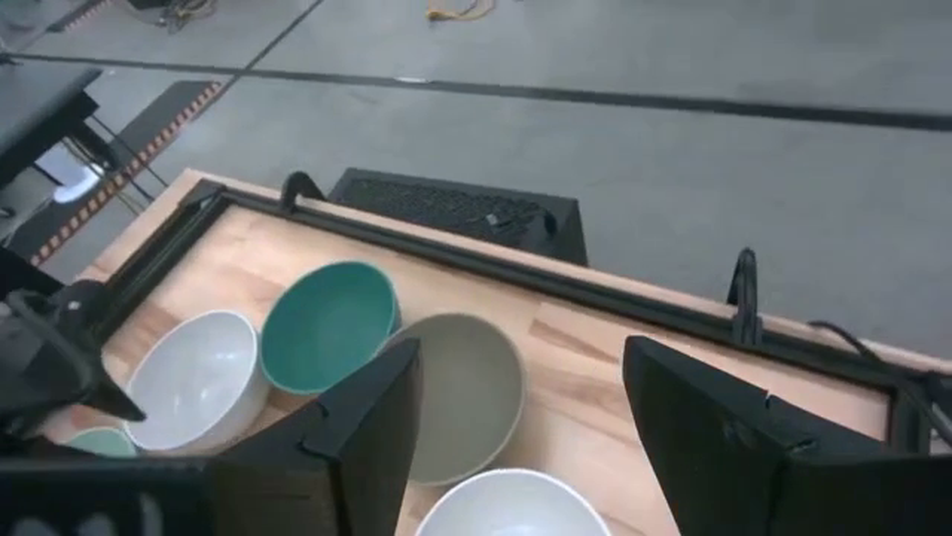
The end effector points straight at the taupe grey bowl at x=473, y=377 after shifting 14mm to the left and 192mm down.
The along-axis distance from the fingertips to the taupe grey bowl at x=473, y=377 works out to 285mm.
